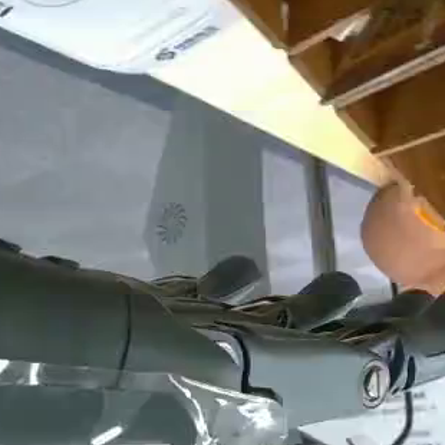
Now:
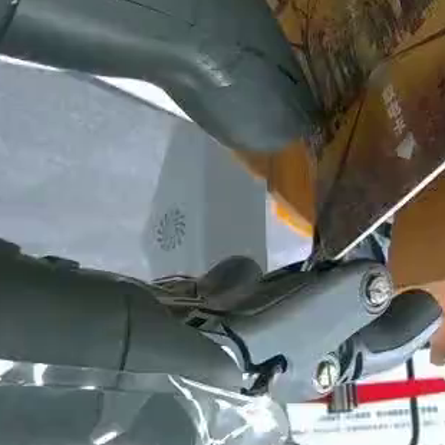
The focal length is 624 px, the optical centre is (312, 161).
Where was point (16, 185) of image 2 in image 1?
[10, 182]
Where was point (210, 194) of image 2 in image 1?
[212, 187]
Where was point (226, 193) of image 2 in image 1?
[227, 186]
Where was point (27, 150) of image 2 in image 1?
[22, 146]
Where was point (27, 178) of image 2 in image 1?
[21, 175]
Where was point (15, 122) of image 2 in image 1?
[9, 119]
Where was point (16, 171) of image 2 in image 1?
[10, 168]
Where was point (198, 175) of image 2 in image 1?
[200, 169]
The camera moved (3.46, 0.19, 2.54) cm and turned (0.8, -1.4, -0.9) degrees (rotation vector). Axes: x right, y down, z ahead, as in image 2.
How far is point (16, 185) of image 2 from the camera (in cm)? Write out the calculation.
Same point in image 1: (10, 182)
Lens distortion: small
Without the rotation = (10, 182) rotated by (-0.8, 1.4, 0.9) degrees = (28, 186)
Shift in x = 28 - 16 = 12 px
Pixels from centre = 28 - 312 = -284 px
Depth = (focal length * move right - pixels from centre * move ahead) / shift = (624 * 3.46 - (-284) * 2.54) / 12 = (2159.04 - (-721.36)) / 12 = 2880.4 / 12 = 240.0 cm
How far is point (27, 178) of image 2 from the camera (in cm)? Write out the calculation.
Same point in image 1: (21, 175)
Lens distortion: small
Without the rotation = (21, 175) rotated by (-0.8, 1.4, 0.9) degrees = (39, 179)
Shift in x = 39 - 27 = 12 px
Pixels from centre = 39 - 312 = -273 px
Depth = (focal length * move right - pixels from centre * move ahead) / shift = (624 * 3.46 - (-273) * 2.54) / 12 = (2159.04 - (-693.42)) / 12 = 2852.46 / 12 = 237.7 cm
